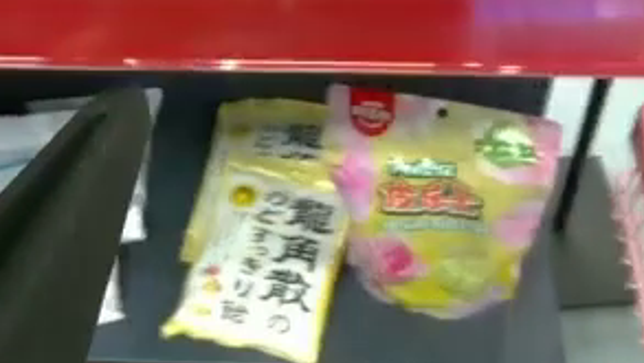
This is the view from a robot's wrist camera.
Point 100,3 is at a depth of 28 cm.
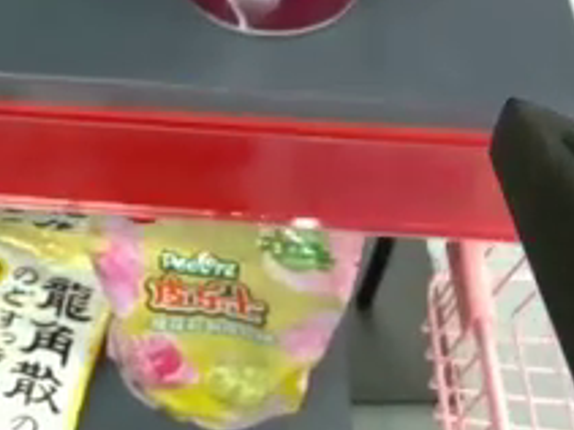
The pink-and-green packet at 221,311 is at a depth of 59 cm.
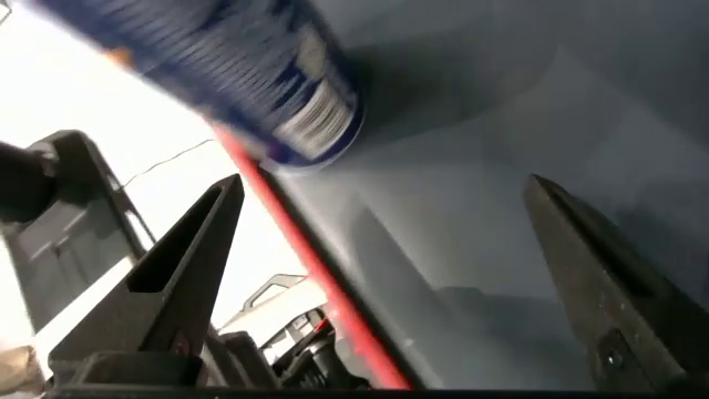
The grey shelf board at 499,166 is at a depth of 15 cm.
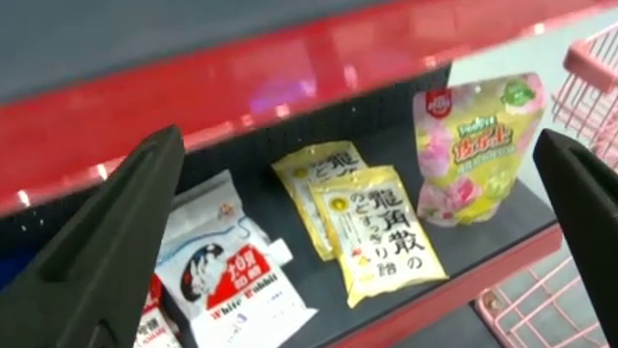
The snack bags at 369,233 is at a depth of 60 cm.
